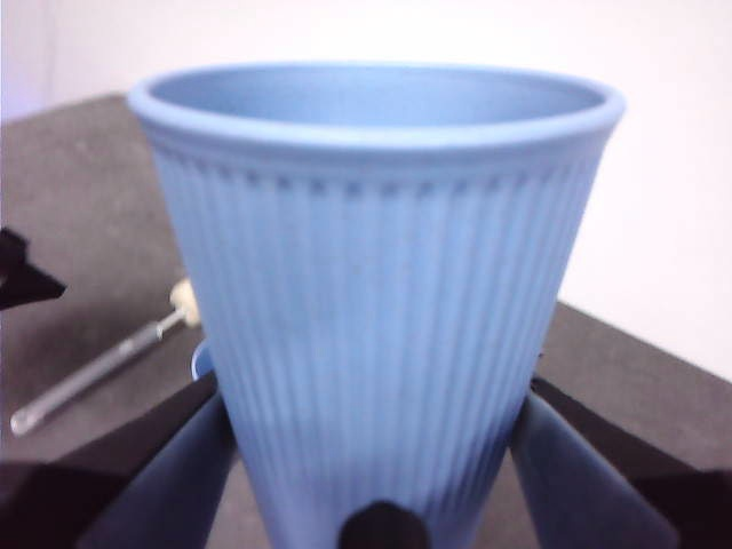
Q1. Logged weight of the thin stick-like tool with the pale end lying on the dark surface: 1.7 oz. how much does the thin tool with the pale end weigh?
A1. 1.7 oz

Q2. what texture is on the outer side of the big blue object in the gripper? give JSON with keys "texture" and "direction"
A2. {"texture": "ribbed", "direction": "vertical"}

Q3. How distant is pixel <593, 440> from pixel <681, 376>, in inches? Round it.
A3. approx. 33 inches

Q4. Which of these is closer to the viewer: pixel <550, 87> or pixel <675, 86>?
A4. pixel <550, 87>

Q5. Who is nearer to the camera, pixel <109, 166> or the held cup at pixel <378, 285>?
A5. the held cup at pixel <378, 285>

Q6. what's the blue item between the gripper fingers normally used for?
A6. holding drinks

Q7. What's the z-distance of pixel <593, 440> from the camera, in inches? Round it.
A7. approx. 4 inches

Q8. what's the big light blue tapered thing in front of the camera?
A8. a cup

